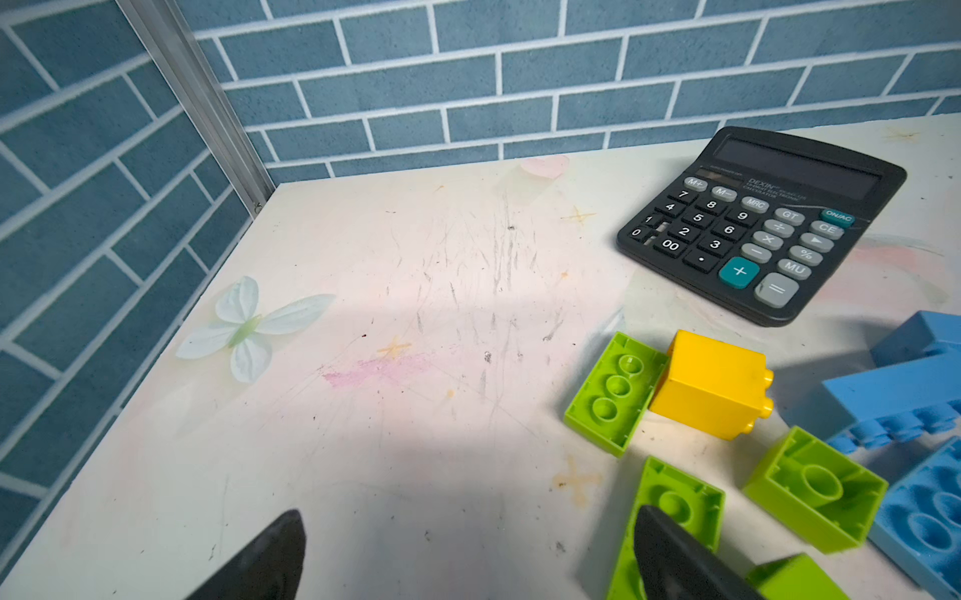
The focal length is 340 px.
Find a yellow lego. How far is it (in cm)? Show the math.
Pixel: (715, 380)
Endpoints: (704, 431), (731, 345)
Size in pixels = √((731 − 704)² + (431 − 345)²) = 90 px
Real size ≈ 4.4 cm
Distance = focal length × real size ÷ size in pixels = 340 × 4.4 ÷ 90 = 16.6 cm
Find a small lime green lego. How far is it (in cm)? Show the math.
Pixel: (819, 492)
Endpoints: (793, 531), (841, 454)
Size in pixels = √((841 − 793)² + (531 − 454)²) = 91 px
Real size ≈ 3.7 cm
Distance = focal length × real size ÷ size in pixels = 340 × 3.7 ÷ 91 = 13.8 cm
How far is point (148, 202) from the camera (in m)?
0.327
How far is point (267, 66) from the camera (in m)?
0.358
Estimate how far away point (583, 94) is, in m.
0.352
